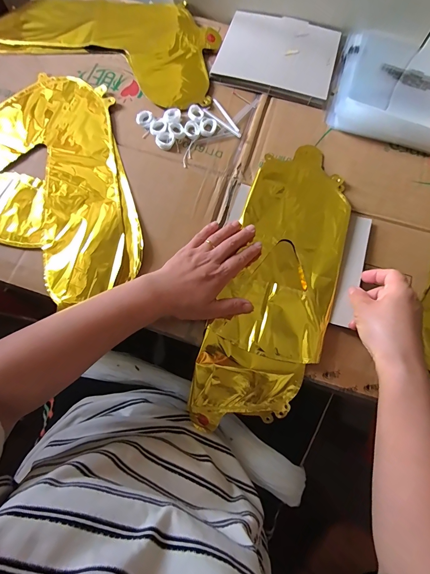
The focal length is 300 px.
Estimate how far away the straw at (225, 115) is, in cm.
48.0
